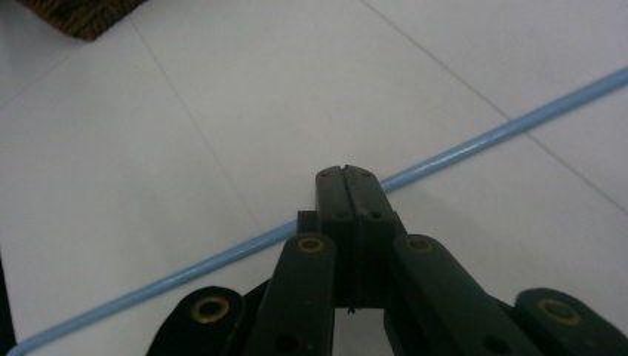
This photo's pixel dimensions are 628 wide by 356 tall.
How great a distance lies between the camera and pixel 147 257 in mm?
127

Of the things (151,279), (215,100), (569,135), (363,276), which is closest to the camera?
(363,276)

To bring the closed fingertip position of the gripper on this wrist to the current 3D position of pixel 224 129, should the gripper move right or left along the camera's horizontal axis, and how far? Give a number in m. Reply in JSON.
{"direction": "left", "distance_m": 0.047}

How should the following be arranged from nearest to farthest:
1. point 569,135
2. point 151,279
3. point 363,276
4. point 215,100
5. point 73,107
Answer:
point 363,276 < point 569,135 < point 151,279 < point 215,100 < point 73,107

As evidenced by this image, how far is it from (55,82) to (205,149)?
0.361 feet

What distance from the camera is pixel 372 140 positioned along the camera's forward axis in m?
0.119

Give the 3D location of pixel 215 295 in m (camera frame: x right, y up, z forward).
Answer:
(-0.017, -0.020, 0.055)

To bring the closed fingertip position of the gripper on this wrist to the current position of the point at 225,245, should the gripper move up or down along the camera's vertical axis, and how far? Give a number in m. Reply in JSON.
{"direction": "down", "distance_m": 0.019}

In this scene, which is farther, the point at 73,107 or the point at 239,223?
the point at 73,107

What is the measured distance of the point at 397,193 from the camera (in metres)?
0.110

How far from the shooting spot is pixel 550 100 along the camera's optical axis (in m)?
0.108

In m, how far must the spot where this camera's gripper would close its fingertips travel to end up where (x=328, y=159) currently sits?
0.016

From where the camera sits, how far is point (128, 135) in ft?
0.491

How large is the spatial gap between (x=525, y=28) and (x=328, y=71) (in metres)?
0.074

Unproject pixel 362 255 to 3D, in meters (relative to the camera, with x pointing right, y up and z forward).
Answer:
(0.011, -0.018, 0.074)

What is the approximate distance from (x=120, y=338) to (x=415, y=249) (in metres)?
0.115

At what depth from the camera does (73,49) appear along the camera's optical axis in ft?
0.589

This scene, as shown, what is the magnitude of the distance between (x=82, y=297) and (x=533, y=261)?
6.42 inches

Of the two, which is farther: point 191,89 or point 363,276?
point 191,89

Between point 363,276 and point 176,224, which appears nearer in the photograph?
point 363,276

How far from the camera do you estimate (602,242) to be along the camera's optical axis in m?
0.091

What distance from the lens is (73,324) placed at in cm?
12.6

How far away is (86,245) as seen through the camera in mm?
136

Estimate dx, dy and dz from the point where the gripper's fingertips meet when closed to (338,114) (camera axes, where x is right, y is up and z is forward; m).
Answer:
(0.001, 0.031, 0.013)

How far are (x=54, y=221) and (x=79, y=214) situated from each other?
0.046 ft

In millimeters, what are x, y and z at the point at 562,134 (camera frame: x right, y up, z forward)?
(80, 14, 103)

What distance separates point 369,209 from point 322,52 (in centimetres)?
8.6
